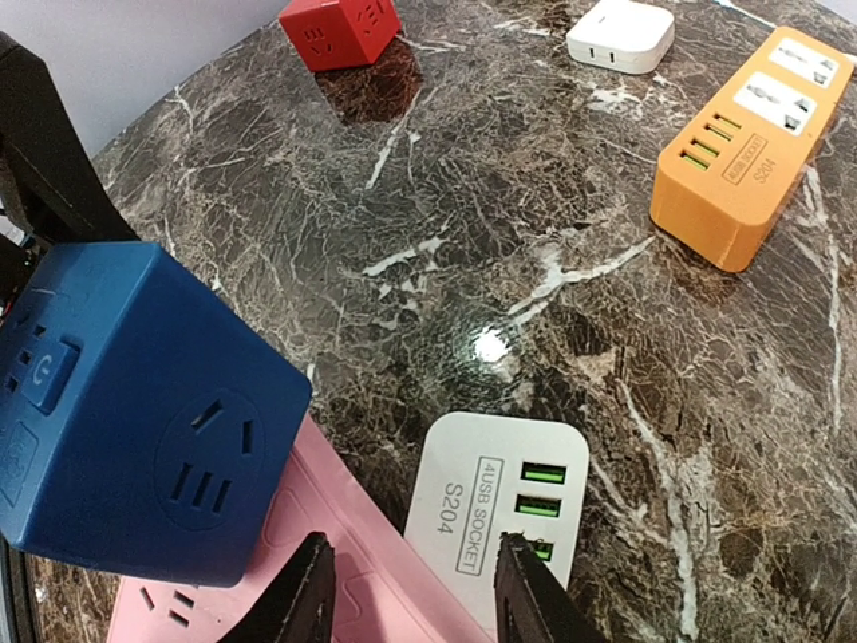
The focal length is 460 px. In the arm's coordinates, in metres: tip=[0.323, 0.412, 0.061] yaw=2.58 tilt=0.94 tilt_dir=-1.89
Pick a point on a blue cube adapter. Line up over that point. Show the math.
Blue cube adapter: pixel (153, 414)
Spot straight below the gripper: (418, 555)
Error right in the image ~ -0.034 m
Error up in the image ~ 0.022 m
Image right, in the arm's axes = (cos(yaw), sin(yaw)) = (cos(2.58), sin(2.58)) = (-0.846, 0.533)
Image up, in the arm's axes = (-sin(yaw), cos(yaw)) = (-0.533, -0.846)
Move = error right * image right + error up * image up = -0.034 * (-0.846, 0.533) + 0.022 * (-0.533, -0.846) = (0.017, -0.037) m
New position = tip + move = (0.323, 0.412) + (0.017, -0.037) = (0.340, 0.375) m
Length of the move = sqrt(0.017**2 + (-0.037)**2) = 0.041 m
Lined up already (within 0.02 m)? 0.041 >= 0.02, so no
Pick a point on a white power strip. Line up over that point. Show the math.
White power strip: pixel (496, 476)
Spot straight below the gripper: (418, 555)
Error right in the image ~ 0.014 m
Error up in the image ~ 0.021 m
Image right, in the arm's axes = (cos(yaw), sin(yaw)) = (cos(2.58), sin(2.58)) = (-0.846, 0.533)
Image up, in the arm's axes = (-sin(yaw), cos(yaw)) = (-0.533, -0.846)
Move = error right * image right + error up * image up = 0.014 * (-0.846, 0.533) + 0.021 * (-0.533, -0.846) = (-0.023, -0.010) m
New position = tip + move = (0.323, 0.412) + (-0.023, -0.010) = (0.300, 0.402) m
Length of the move = sqrt((-0.023)**2 + (-0.010)**2) = 0.025 m
Lined up already (within 0.02 m)? 0.025 >= 0.02, so no
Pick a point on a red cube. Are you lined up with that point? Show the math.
Red cube: pixel (338, 34)
Spot straight below the gripper: (418, 555)
Error right in the image ~ -0.068 m
Error up in the image ~ 0.307 m
Image right, in the arm's axes = (cos(yaw), sin(yaw)) = (cos(2.58), sin(2.58)) = (-0.846, 0.533)
Image up, in the arm's axes = (-sin(yaw), cos(yaw)) = (-0.533, -0.846)
Move = error right * image right + error up * image up = -0.068 * (-0.846, 0.533) + 0.307 * (-0.533, -0.846) = (-0.106, -0.296) m
New position = tip + move = (0.323, 0.412) + (-0.106, -0.296) = (0.217, 0.116) m
Length of the move = sqrt((-0.106)**2 + (-0.296)**2) = 0.314 m
Lined up (within 0.02 m)? 0.314 >= 0.02, so no
